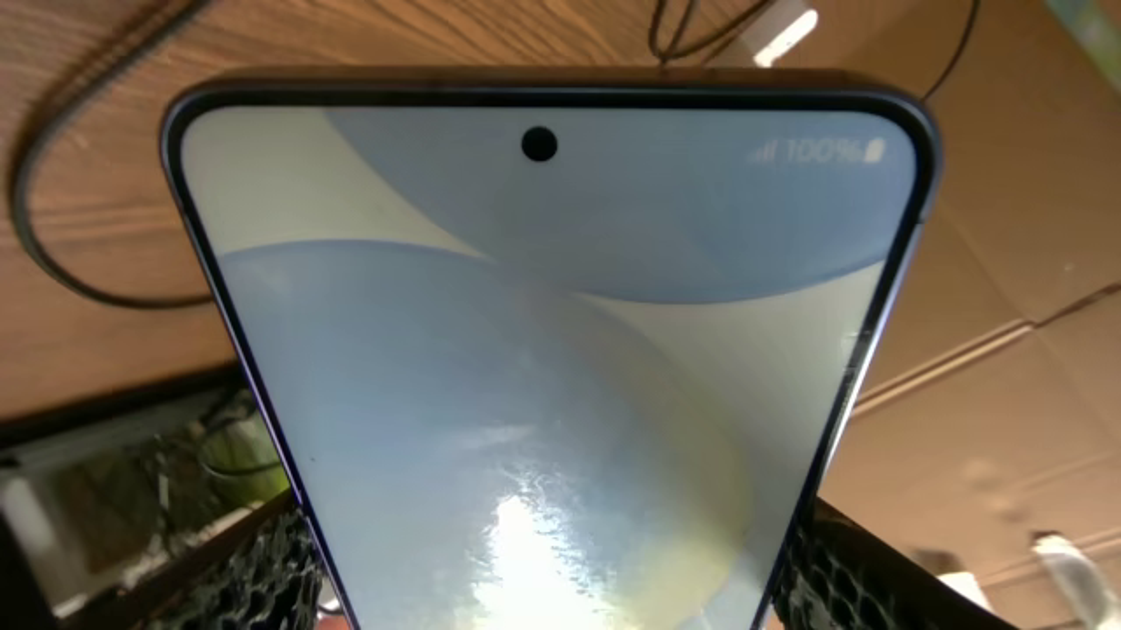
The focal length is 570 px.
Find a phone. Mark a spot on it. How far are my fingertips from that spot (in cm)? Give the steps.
Where the fingertips would meet: at (556, 517), depth ≈ 9.5 cm
Phone: at (554, 268), depth ≈ 6.2 cm
Ahead = object depth − fingertip depth = 6.2 − 9.5 = -3.3 cm
Right of the fingertips ≈ 0.0 cm
Down from the fingertips ≈ -3.9 cm
Distance = √(ahead² + right² + down²) = √((-3.3)² + 0.0² + (-3.9)²) = 5.1 cm
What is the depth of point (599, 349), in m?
0.067
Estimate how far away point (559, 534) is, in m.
0.086
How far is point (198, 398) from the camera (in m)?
0.423
